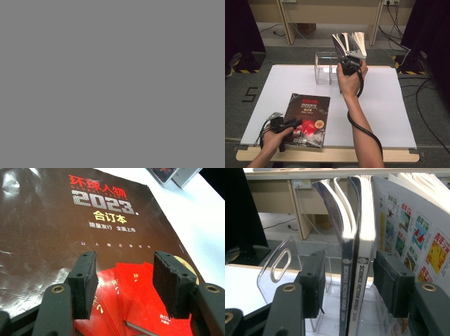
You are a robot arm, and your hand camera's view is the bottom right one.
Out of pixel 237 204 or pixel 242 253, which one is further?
pixel 242 253

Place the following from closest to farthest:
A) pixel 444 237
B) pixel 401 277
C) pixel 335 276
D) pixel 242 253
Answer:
pixel 401 277 < pixel 444 237 < pixel 335 276 < pixel 242 253

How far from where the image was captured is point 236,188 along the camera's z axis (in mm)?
1171

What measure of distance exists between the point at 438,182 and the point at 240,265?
555mm

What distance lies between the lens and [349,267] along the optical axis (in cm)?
9.3

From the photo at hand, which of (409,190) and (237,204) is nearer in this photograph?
(409,190)

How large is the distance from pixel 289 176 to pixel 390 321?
1498mm

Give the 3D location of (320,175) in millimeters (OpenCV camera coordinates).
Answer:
(-146, -674, 1346)

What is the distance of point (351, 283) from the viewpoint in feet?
0.341

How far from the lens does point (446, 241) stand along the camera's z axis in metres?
0.112

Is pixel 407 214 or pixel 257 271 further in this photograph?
pixel 257 271

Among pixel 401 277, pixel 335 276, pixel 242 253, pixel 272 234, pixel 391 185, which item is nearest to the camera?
pixel 401 277

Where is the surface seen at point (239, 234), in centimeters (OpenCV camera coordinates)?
(-91.0, -16.6, 140.5)

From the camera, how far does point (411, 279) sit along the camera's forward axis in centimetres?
7.0

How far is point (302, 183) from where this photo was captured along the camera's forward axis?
56.01 inches

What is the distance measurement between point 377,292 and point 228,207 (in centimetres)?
143.5

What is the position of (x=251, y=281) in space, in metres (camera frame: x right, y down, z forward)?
(-0.245, 0.083, 0.432)

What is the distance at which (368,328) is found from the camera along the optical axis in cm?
30.6

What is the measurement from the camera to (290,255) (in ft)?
1.114

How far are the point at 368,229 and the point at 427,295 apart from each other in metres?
0.037

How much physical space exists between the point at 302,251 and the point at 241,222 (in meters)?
1.289

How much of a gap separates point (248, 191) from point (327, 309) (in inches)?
48.85

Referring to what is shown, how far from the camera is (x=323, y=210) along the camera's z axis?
1576 millimetres
